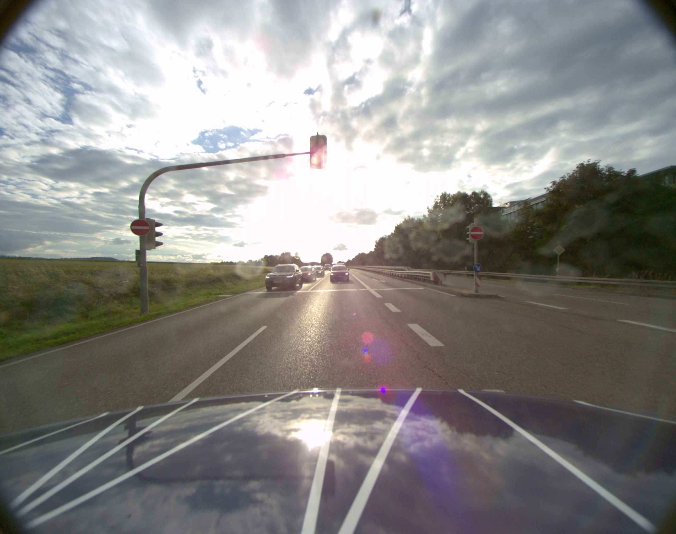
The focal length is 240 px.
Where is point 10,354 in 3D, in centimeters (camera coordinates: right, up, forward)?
(-685, -176, 494)

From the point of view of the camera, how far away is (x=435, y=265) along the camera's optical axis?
4607cm

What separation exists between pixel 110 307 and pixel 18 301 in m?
2.65

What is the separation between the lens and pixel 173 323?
722 centimetres

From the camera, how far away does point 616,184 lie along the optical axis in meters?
15.6

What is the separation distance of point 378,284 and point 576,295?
11.4 metres

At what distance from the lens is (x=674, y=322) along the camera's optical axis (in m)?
6.50

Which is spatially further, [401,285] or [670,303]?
[401,285]

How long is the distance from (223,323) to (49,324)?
625 cm

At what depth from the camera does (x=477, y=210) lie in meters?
32.0

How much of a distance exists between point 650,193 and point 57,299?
30106 millimetres

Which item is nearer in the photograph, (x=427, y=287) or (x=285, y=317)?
(x=285, y=317)

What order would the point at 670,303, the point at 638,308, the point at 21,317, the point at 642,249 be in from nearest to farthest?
the point at 21,317
the point at 638,308
the point at 670,303
the point at 642,249

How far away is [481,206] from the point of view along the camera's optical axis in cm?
3180

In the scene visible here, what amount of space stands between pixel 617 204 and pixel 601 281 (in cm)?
591

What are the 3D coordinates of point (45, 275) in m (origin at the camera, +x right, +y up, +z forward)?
(-16.77, -0.34, 13.56)

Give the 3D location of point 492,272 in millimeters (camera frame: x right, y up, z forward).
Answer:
(17970, -291, 27873)

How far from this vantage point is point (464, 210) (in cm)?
3274

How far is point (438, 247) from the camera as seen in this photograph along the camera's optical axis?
1505 inches

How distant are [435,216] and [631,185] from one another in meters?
25.6

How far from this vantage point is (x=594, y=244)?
54.6 ft

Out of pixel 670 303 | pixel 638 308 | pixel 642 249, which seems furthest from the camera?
pixel 642 249
